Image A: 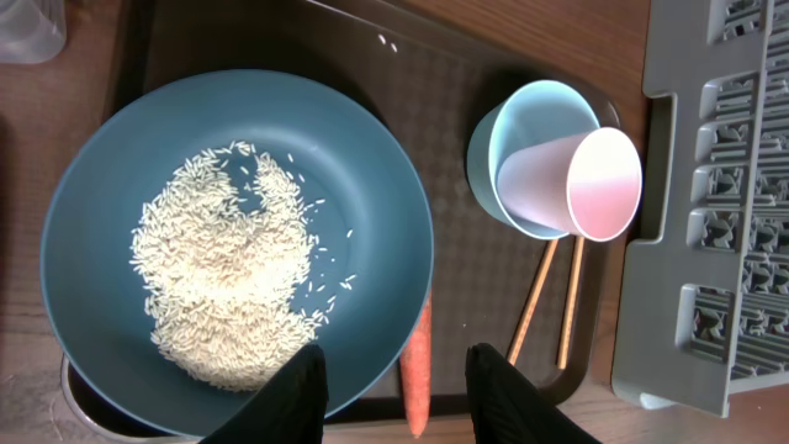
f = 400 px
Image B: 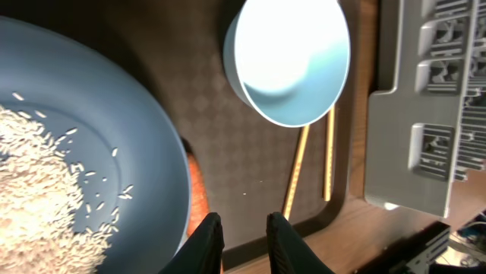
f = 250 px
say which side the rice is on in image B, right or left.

left

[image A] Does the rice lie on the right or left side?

left

